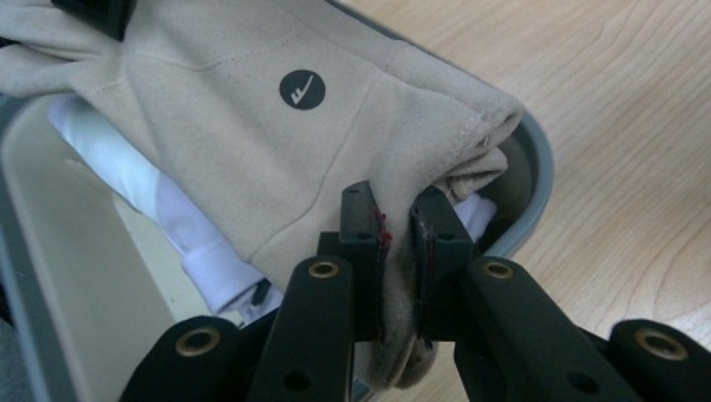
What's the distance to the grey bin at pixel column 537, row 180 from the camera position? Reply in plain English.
The estimated depth of the grey bin at pixel column 537, row 180 from the camera is 4.6 inches.

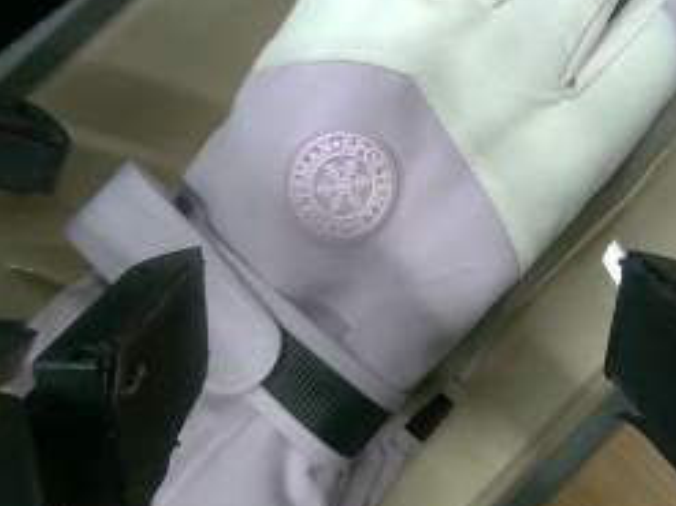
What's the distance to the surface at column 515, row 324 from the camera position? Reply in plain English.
The estimated depth of the surface at column 515, row 324 from the camera is 7.9 inches.

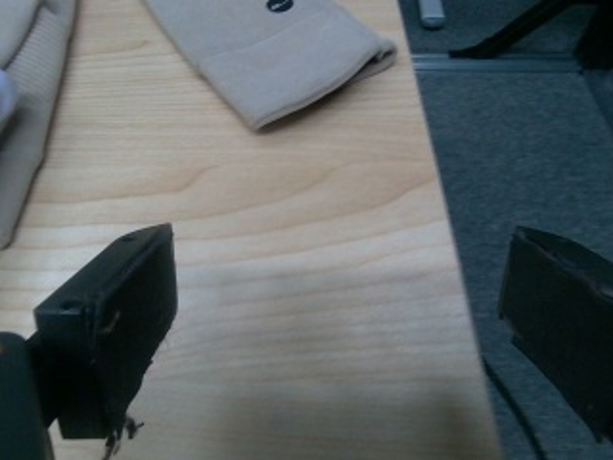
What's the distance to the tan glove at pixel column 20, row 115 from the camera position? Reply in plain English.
The estimated depth of the tan glove at pixel column 20, row 115 from the camera is 7.0 inches.

